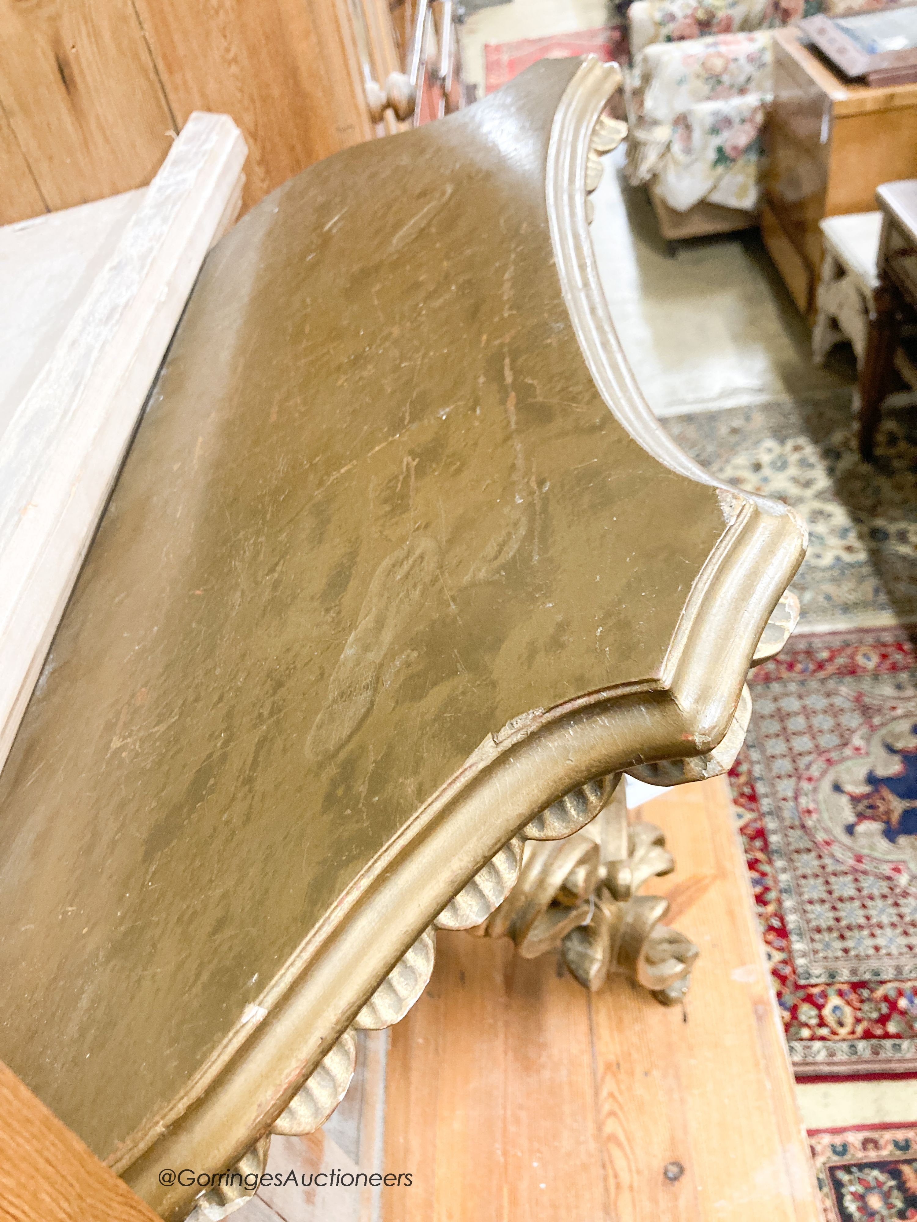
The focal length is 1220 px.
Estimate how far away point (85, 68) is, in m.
1.617
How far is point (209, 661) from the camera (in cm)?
116.8
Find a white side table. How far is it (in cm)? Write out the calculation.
Pixel: (846, 283)
Edge pixels: (819, 364), (856, 213)
Apparent size = √((856 − 819)² + (364 − 213)²) = 155 px
Actual size ≈ 35.4 cm
Depth = focal length × actual size / apparent size = 1220 × 35.4 / 155 = 278.6 cm
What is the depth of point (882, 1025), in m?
1.919
